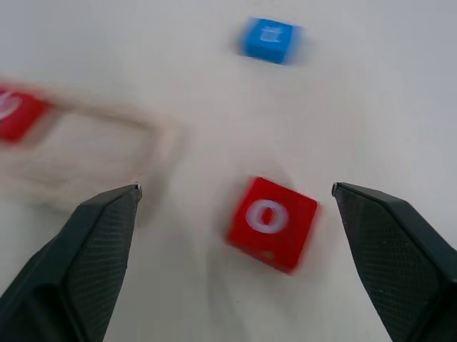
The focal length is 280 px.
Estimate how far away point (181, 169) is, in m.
0.136
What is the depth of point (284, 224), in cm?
11.2
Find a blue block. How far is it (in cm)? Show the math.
Pixel: (268, 39)
Opposite edges: (245, 34), (291, 46)
Apparent size = √((291 − 245)² + (46 − 34)²) = 48 px
True size ≈ 3.0 cm
Depth = focal length × true size ÷ apparent size = 280 × 3.0 ÷ 48 = 17.5 cm
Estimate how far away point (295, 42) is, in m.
0.184
